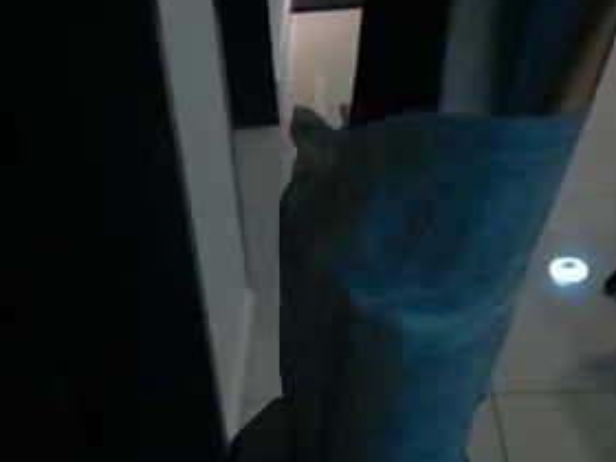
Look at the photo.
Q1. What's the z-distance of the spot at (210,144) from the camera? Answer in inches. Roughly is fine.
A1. 40 in

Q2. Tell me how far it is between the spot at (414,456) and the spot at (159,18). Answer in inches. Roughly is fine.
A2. 31 in

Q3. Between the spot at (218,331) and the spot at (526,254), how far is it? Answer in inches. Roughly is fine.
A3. 37 in

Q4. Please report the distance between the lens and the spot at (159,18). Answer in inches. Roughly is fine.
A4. 32 in

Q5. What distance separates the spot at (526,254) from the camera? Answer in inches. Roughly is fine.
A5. 3 in

